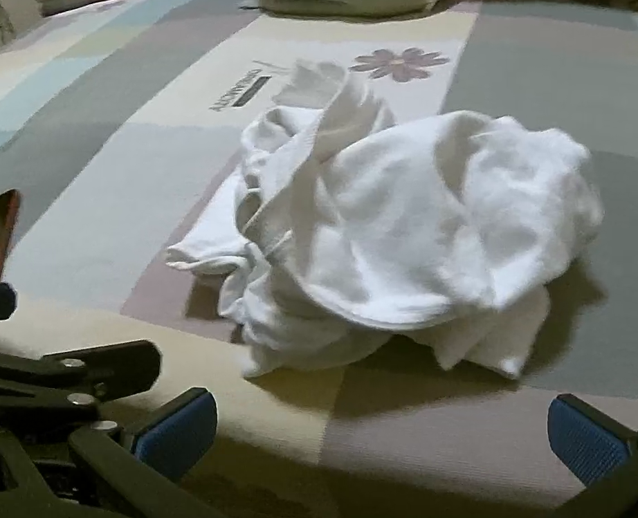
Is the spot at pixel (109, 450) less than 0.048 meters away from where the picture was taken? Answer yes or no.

no

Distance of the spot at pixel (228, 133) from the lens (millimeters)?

500 millimeters

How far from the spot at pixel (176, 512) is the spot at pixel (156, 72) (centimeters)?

69.6 centimeters

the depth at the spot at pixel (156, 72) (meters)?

0.661 meters

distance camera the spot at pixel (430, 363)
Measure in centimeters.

28.1 centimeters

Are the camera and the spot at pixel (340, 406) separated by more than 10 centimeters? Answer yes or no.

yes

